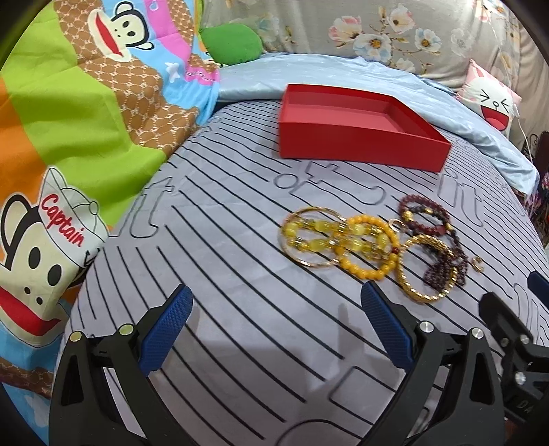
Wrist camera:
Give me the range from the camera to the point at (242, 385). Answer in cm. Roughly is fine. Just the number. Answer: 10
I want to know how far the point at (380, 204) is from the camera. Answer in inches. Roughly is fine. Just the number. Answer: 8
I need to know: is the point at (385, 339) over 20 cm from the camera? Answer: no
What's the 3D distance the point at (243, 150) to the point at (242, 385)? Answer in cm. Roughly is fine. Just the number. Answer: 26
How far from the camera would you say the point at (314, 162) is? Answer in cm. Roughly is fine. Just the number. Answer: 25
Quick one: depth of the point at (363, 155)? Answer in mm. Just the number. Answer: 236
